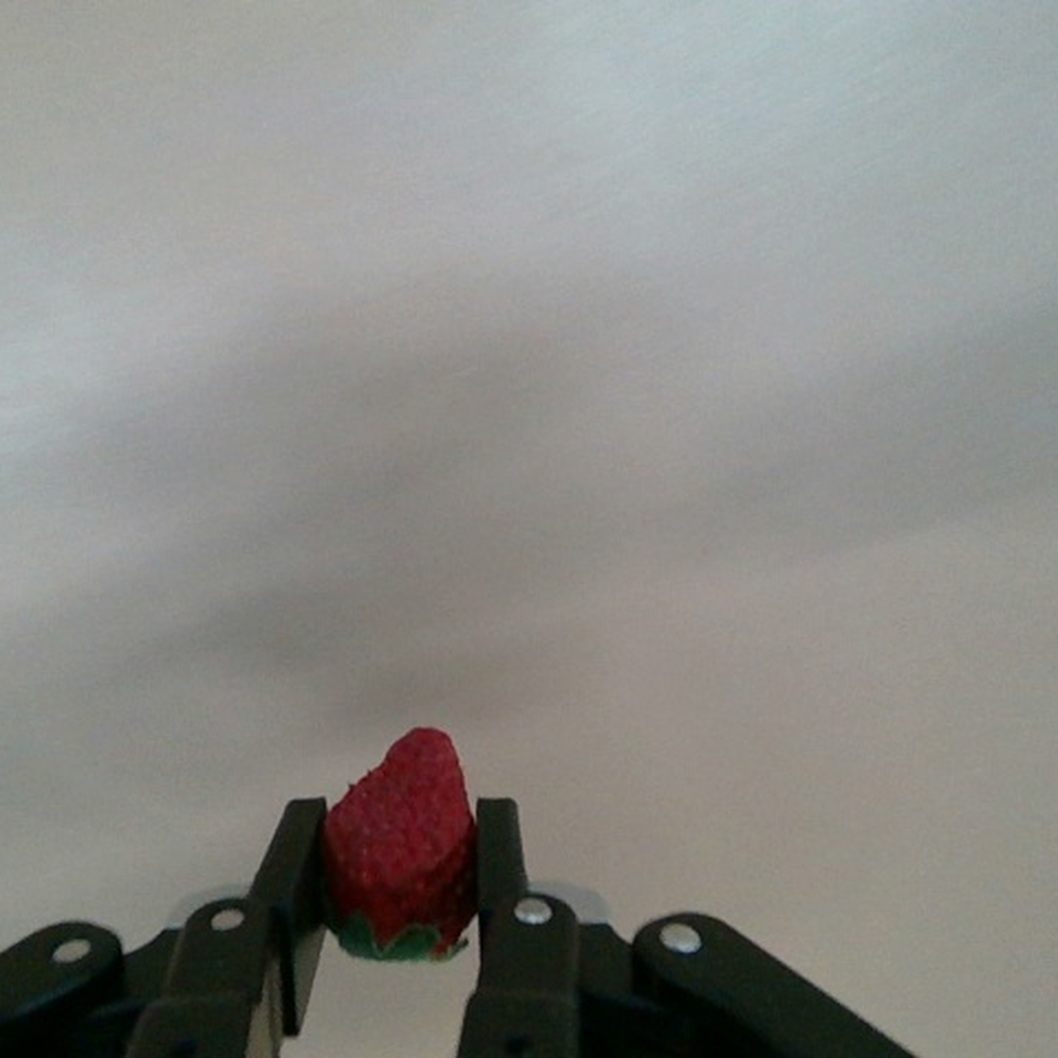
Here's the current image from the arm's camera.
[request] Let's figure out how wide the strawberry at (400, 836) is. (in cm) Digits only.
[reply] 2.5
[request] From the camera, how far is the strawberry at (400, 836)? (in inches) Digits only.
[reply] 5.4
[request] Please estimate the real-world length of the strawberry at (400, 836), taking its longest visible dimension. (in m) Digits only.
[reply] 0.037
